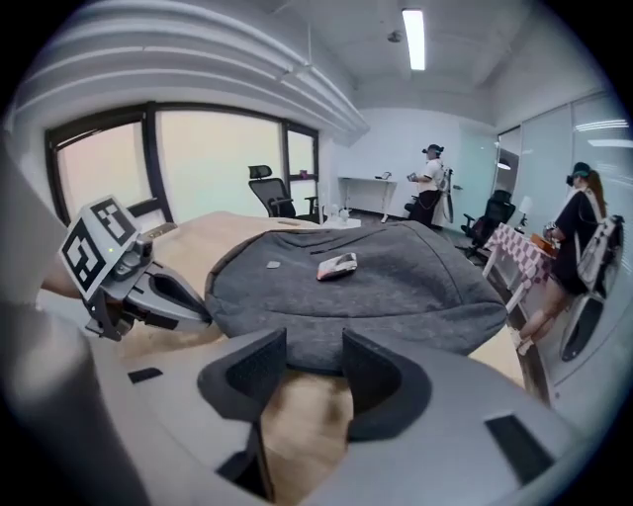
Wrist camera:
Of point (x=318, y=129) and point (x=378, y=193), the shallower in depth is point (x=318, y=129).
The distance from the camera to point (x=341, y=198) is 3.23m.
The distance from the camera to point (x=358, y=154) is 2.84m.
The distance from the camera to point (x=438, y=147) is 1.45m.
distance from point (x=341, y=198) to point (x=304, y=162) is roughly 1.24m
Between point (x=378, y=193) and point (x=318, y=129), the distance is 1.72m.
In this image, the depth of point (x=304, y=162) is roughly 2.32m.
